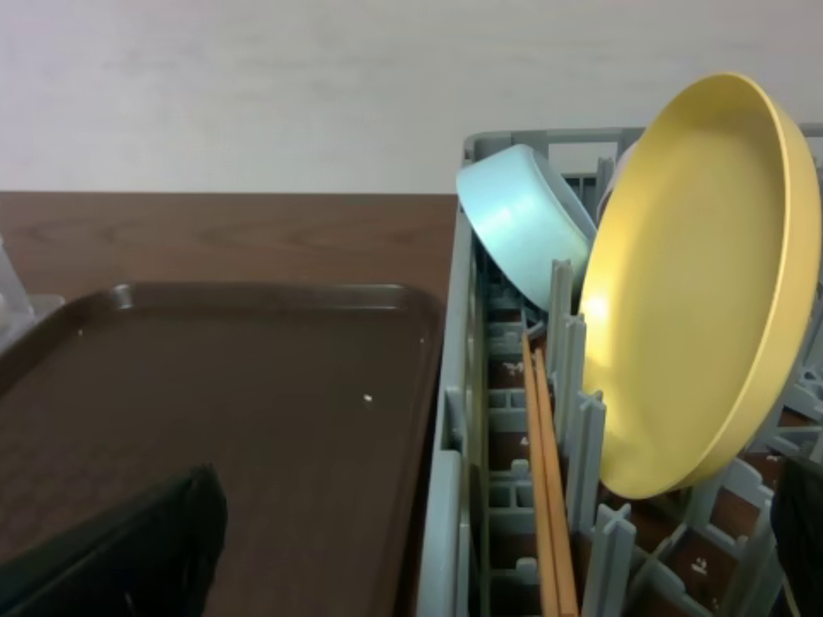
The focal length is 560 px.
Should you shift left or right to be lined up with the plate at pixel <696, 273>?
right
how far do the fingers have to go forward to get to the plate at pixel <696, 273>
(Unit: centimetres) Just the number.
16.9
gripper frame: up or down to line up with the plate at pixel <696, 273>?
down
